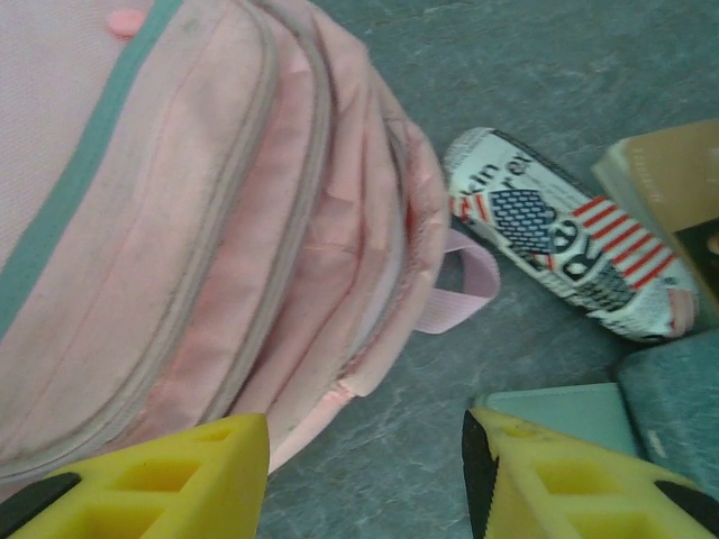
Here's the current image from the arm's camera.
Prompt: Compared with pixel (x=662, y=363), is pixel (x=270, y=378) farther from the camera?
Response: no

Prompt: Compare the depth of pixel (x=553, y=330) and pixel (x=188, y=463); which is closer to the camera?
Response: pixel (x=188, y=463)

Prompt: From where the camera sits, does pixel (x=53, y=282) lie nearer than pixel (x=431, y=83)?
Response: yes

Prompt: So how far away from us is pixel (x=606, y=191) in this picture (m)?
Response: 0.288

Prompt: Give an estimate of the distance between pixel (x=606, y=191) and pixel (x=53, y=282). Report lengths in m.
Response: 0.308

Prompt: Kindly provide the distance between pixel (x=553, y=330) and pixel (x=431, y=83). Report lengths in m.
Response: 0.181

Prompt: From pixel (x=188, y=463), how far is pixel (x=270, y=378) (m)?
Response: 0.095

